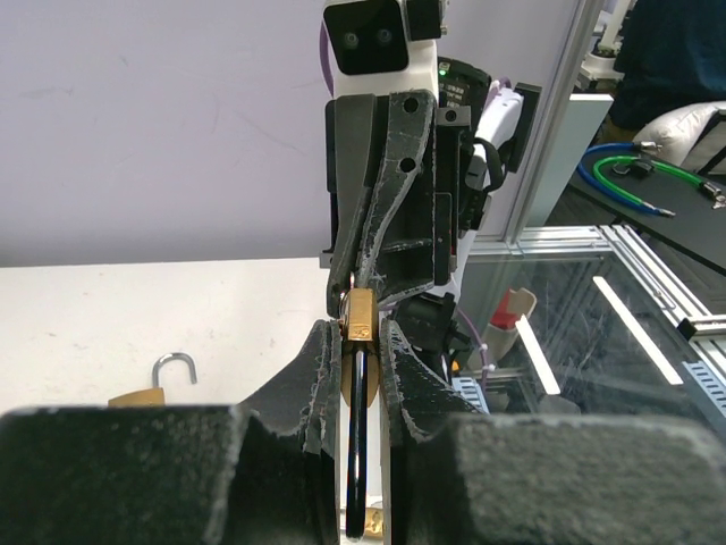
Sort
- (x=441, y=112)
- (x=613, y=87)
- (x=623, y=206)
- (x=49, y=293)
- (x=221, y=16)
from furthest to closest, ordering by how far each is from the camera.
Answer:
1. (x=613, y=87)
2. (x=623, y=206)
3. (x=49, y=293)
4. (x=221, y=16)
5. (x=441, y=112)

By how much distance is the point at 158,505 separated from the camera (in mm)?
30

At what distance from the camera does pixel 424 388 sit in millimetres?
87

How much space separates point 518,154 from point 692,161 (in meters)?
1.309

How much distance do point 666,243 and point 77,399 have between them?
111.9 cm

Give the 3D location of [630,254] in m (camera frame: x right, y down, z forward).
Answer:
(0.533, -0.044, 0.882)

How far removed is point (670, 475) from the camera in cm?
3.1

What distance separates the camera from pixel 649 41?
4.991 feet

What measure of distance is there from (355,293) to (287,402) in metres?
0.069

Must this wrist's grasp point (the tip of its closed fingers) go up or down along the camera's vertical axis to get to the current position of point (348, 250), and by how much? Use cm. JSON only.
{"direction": "up", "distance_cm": 2.9}

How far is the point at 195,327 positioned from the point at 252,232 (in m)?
0.225

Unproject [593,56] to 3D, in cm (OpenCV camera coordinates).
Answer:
(88.5, -84.7, 169.0)

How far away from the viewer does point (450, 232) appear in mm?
239

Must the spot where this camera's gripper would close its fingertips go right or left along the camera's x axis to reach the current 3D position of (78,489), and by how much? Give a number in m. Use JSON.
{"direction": "left", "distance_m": 0.020}

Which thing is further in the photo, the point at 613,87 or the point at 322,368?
the point at 613,87

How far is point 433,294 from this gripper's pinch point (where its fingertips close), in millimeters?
419

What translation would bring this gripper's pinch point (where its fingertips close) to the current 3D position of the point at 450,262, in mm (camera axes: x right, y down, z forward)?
(47, -26, 93)

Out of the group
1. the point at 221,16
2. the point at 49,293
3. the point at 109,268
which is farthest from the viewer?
the point at 109,268

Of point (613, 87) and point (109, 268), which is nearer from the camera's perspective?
point (109, 268)

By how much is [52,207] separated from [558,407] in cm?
87.9

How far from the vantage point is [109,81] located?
2.084 ft

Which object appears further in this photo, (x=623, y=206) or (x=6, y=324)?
(x=623, y=206)

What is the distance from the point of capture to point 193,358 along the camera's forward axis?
25.41 inches

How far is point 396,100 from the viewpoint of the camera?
22.0 cm

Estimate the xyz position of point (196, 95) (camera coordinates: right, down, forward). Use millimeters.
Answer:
(-250, -271, 661)

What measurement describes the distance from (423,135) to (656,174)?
4.038 ft

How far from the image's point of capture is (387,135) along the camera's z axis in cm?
21.8
